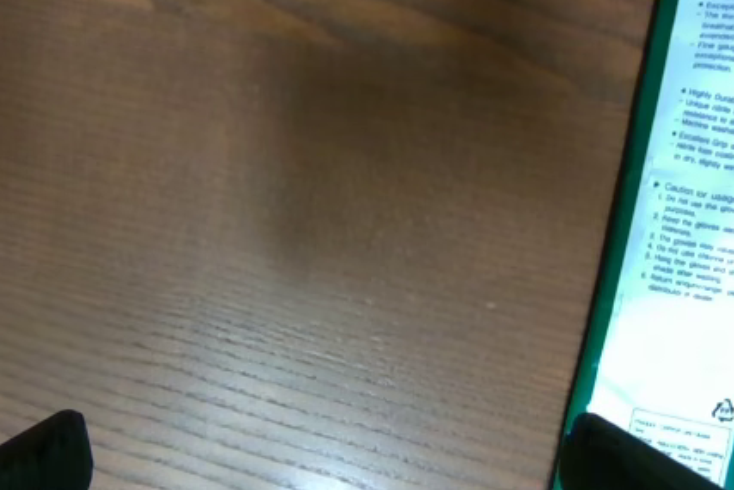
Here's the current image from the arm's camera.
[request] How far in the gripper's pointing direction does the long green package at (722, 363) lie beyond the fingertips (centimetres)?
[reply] 8.3 centimeters.
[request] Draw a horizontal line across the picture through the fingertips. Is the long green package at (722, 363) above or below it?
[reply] Above.
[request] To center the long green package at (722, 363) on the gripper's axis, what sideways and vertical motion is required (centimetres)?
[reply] Right: 13.9 centimeters, down: 4.7 centimeters.
